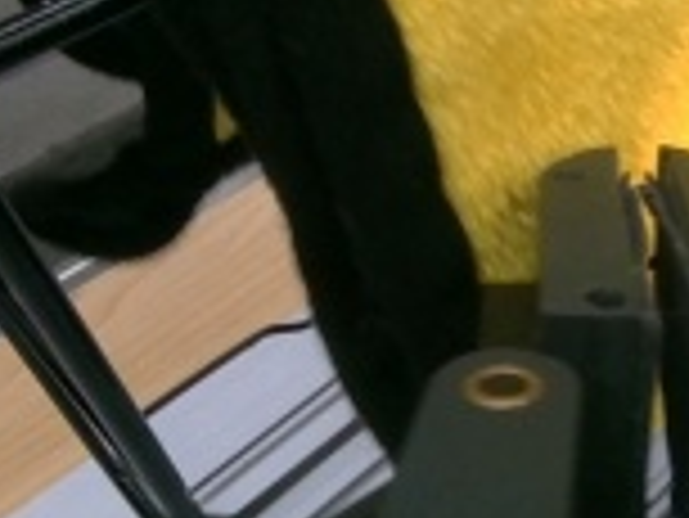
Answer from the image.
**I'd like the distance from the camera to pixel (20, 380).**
0.432 m.

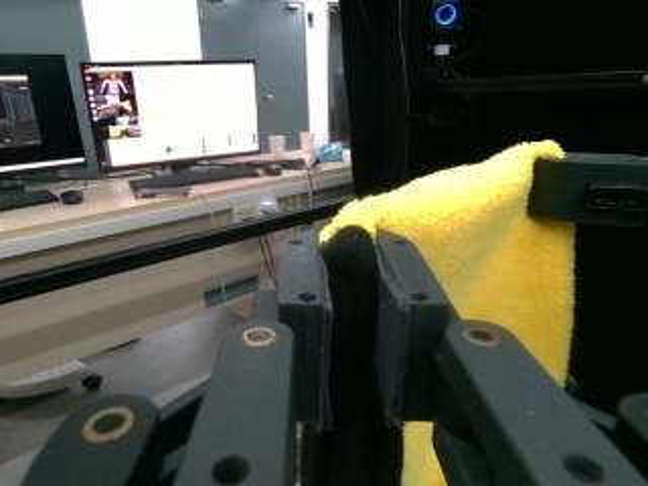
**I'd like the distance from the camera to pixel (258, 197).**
1.437 m.

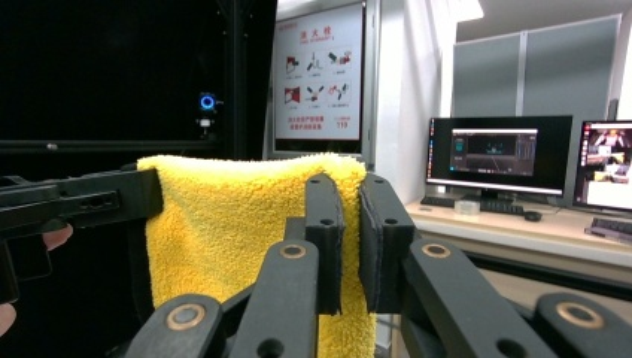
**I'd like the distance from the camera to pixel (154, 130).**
1.341 m.

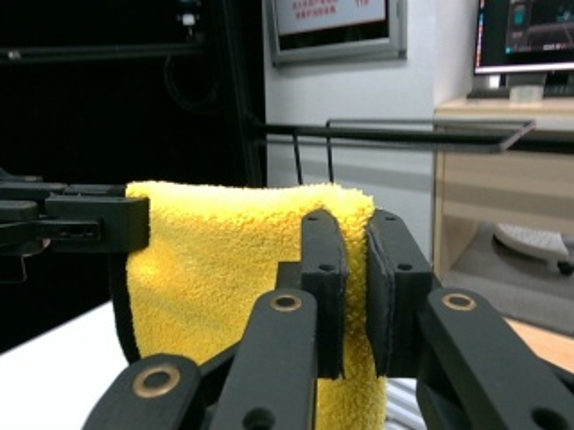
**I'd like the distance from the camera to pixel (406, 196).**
1.568 m.

